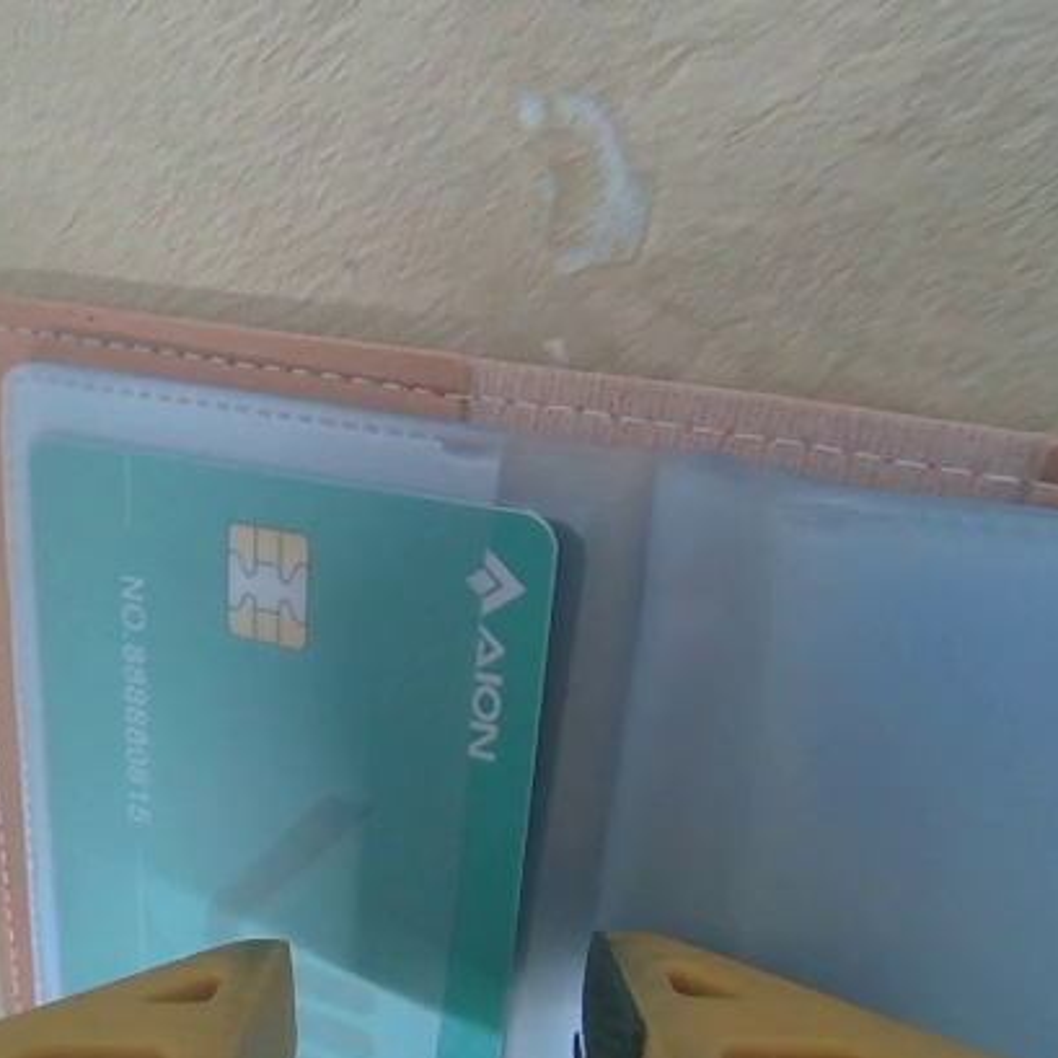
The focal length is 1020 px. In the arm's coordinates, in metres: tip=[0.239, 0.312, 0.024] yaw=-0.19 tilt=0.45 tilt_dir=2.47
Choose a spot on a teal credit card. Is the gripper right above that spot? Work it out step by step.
Teal credit card: at (291, 751)
Going straight down, the gripper lands at: (471, 947)
Offset right in the image: about -0.019 m
Offset up in the image: about 0.019 m
Image right, in the arm's axes = (cos(yaw), sin(yaw)) = (cos(-0.19), sin(-0.19)) = (0.982, -0.189)
Image up, in the arm's axes = (-sin(yaw), cos(yaw)) = (0.189, 0.982)
Move = offset right * image right + offset up * image up = -0.019 * (0.982, -0.189) + 0.019 * (0.189, 0.982) = (-0.015, 0.022) m
Goal = tip + move = (0.239, 0.312) + (-0.015, 0.022) = (0.224, 0.334) m
Distance to move = sqrt((-0.015)^2 + 0.022^2) = 0.027 m
Lined up (within 0.02 m)? 0.027 >= 0.02, so no
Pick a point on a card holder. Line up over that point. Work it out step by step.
Card holder: at (239, 350)
Going straight down, the gripper lands at: (471, 947)
Offset right in the image: about -0.026 m
Offset up in the image: about 0.057 m
Image right, in the arm's axes = (cos(yaw), sin(yaw)) = (cos(-0.19), sin(-0.19)) = (0.982, -0.189)
Image up, in the arm's axes = (-sin(yaw), cos(yaw)) = (0.189, 0.982)
Move = offset right * image right + offset up * image up = -0.026 * (0.982, -0.189) + 0.057 * (0.189, 0.982) = (-0.015, 0.061) m
Goal = tip + move = (0.239, 0.312) + (-0.015, 0.061) = (0.224, 0.373) m
Distance to move = sqrt((-0.015)^2 + 0.061^2) = 0.063 m
Lined up to begin with (within 0.02 m)? 0.063 >= 0.02, so no
